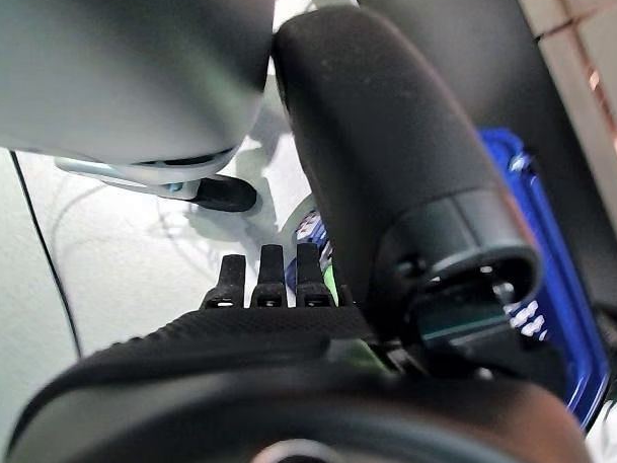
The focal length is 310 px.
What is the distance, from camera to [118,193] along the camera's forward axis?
0.541 meters

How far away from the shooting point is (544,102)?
32.4 centimetres

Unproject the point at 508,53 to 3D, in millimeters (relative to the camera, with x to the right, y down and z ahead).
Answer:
(215, -193, 330)

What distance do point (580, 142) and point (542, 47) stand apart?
10.1cm

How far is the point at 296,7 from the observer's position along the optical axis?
57.9 centimetres

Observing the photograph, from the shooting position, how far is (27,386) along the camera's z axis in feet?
1.746

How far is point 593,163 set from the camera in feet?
1.013

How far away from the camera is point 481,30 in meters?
0.347

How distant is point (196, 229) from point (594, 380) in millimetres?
635

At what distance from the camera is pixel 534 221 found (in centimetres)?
35.5

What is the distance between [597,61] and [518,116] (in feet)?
0.350

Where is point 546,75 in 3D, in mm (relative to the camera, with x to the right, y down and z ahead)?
(236, -155, 304)

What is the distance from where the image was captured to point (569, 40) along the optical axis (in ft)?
0.859

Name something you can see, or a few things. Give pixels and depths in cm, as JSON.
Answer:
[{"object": "basket", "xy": [549, 290], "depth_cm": 38.1}]

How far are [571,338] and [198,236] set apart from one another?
58.3cm
